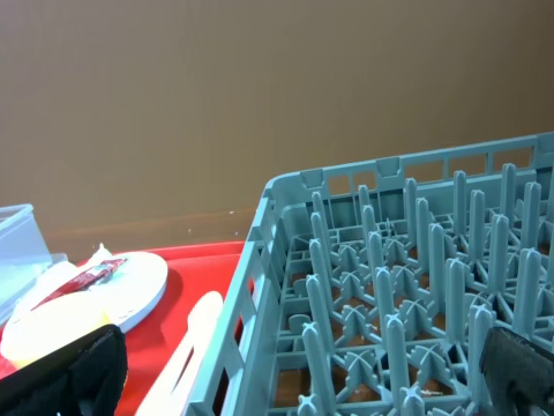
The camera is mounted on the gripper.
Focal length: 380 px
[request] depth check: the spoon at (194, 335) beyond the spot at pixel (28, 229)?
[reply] no
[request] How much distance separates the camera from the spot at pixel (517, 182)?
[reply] 418mm
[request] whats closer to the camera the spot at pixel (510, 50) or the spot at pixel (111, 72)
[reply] the spot at pixel (510, 50)
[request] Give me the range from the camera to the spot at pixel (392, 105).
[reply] 540mm
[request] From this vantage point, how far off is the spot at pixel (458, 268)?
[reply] 252mm
